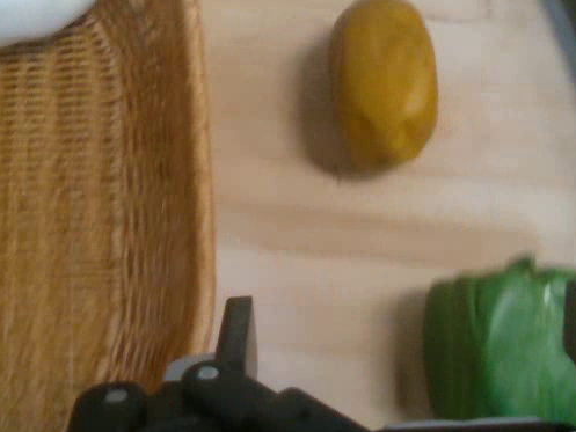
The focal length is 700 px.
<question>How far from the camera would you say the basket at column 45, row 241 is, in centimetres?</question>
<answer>Close to 34.4 cm.</answer>
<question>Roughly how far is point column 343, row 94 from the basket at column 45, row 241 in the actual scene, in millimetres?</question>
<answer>About 163 mm.</answer>
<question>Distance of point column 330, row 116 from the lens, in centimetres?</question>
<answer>Approximately 38.1 cm.</answer>
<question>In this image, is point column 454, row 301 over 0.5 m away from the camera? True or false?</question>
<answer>false</answer>
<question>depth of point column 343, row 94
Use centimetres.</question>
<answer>Around 34.0 cm.</answer>
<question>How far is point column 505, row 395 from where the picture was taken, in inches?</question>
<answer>Maybe 11.3 in.</answer>
